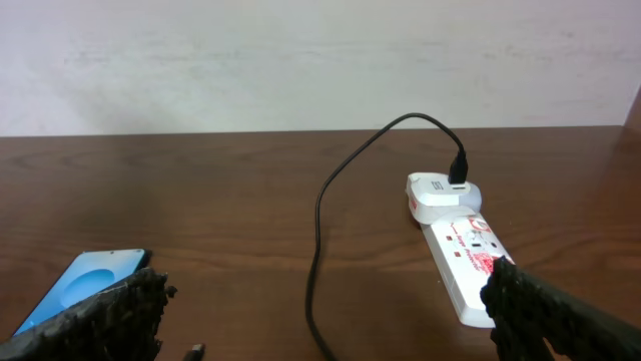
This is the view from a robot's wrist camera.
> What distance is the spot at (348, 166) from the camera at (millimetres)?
Estimated at 495 millimetres.
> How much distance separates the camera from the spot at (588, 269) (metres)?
That's 0.305 metres.
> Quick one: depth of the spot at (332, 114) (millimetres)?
Roughly 595 millimetres.
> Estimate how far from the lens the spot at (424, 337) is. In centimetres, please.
Its depth is about 25.5 centimetres.
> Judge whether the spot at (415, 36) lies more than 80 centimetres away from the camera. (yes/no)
no
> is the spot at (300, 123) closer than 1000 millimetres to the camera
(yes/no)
yes
